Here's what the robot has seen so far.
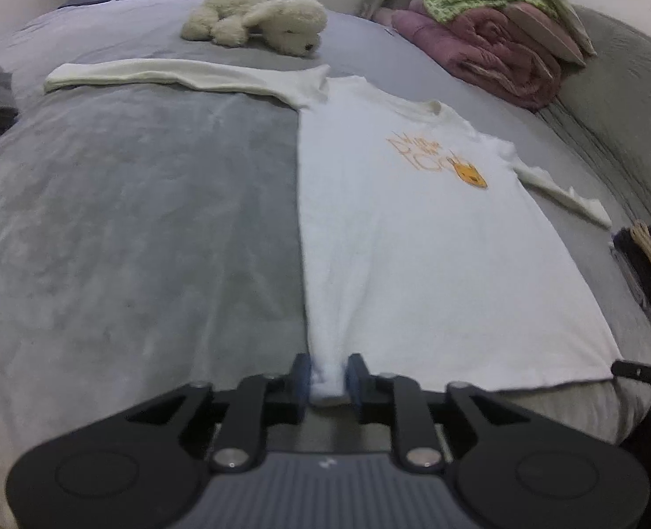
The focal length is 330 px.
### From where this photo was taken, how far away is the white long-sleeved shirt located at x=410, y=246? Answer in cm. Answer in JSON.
{"result_cm": 24.2}

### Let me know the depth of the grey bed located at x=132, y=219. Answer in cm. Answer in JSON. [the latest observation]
{"result_cm": 18.7}

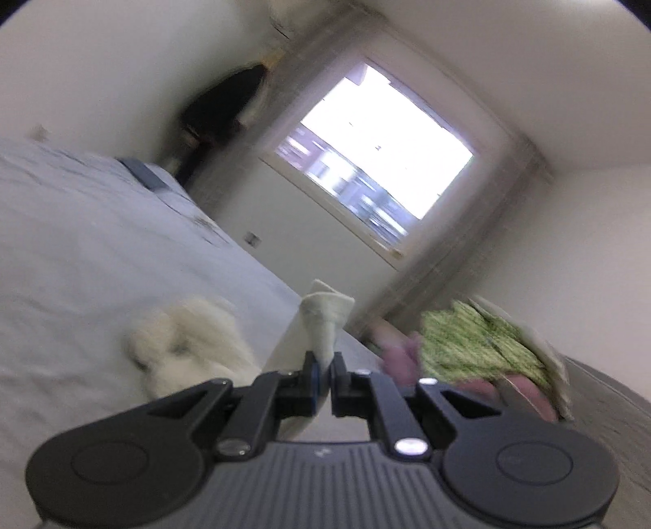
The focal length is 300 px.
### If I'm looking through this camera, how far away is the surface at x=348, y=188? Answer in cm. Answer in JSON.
{"result_cm": 238.5}

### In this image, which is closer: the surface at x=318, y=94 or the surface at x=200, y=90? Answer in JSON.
{"result": "surface at x=200, y=90"}

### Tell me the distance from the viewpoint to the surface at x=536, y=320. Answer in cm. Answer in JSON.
{"result_cm": 143.5}

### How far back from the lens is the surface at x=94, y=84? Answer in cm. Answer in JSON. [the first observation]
{"result_cm": 28.4}

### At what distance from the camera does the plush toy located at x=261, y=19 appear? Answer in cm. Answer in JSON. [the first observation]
{"result_cm": 45.3}

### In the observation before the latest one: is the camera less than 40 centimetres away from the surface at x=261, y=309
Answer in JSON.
{"result": true}

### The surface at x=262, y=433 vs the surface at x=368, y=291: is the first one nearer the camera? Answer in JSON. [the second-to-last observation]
{"result": true}

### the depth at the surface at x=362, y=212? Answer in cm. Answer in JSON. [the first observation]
{"result_cm": 25.0}

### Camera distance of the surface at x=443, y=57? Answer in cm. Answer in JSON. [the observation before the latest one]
{"result_cm": 88.4}

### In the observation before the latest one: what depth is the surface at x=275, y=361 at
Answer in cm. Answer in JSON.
{"result_cm": 16.2}

